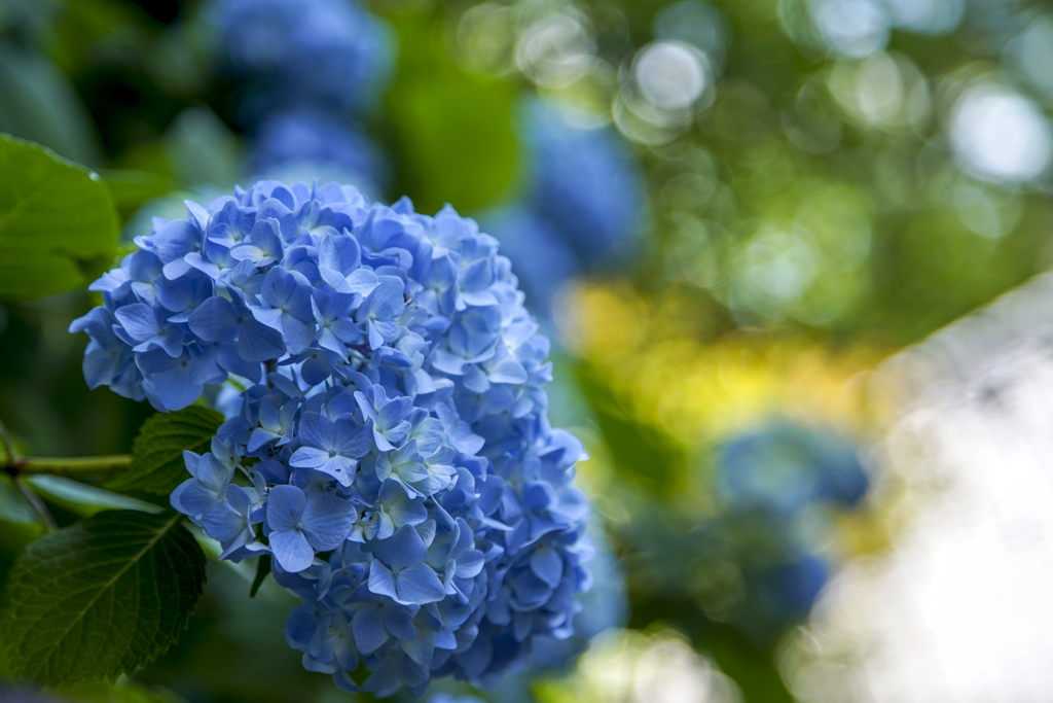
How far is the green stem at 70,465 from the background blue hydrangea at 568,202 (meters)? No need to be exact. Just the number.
0.49
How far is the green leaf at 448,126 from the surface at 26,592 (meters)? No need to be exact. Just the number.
0.41
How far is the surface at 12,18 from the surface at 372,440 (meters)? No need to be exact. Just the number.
0.33
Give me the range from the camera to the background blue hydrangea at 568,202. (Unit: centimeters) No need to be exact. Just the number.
84
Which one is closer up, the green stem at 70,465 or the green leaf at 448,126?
green stem
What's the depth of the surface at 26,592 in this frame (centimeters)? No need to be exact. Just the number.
39
